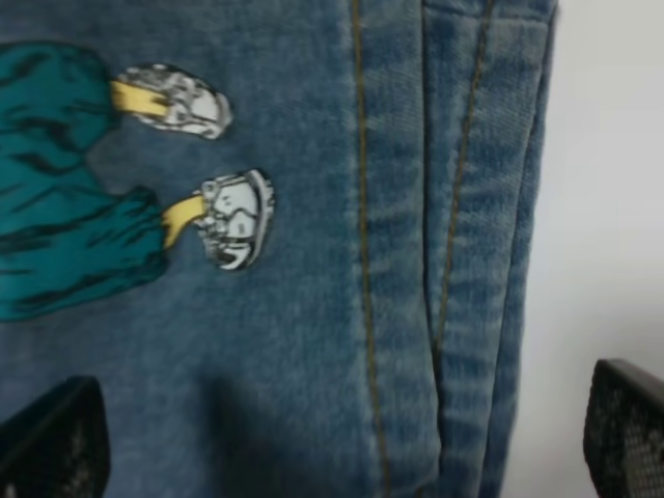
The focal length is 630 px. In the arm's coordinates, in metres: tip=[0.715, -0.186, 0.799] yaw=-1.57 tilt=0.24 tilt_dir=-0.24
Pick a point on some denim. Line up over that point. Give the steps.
Denim: pixel (344, 367)
Where the gripper would land: (328, 339)
Offset right in the picture ~ 0.004 m
Offset up in the picture ~ -0.007 m
Picture right, in the arm's axes = (cos(yaw), sin(yaw)) = (cos(-1.57), sin(-1.57)) = (0.001, -1.000)
Picture up, in the arm's axes = (-sin(yaw), cos(yaw)) = (1.000, 0.001)
Move = offset right * picture right + offset up * picture up = 0.004 * (0.001, -1.000) + (-0.007) * (1.000, 0.001) = (-0.007, -0.004) m
Target = tip + move = (0.715, -0.186) + (-0.007, -0.004) = (0.708, -0.190) m
Length of the move = sqrt((-0.007)**2 + (-0.004)**2) = 0.008 m
Lined up already (within 0.02 m)? 0.008 < 0.02, so yes
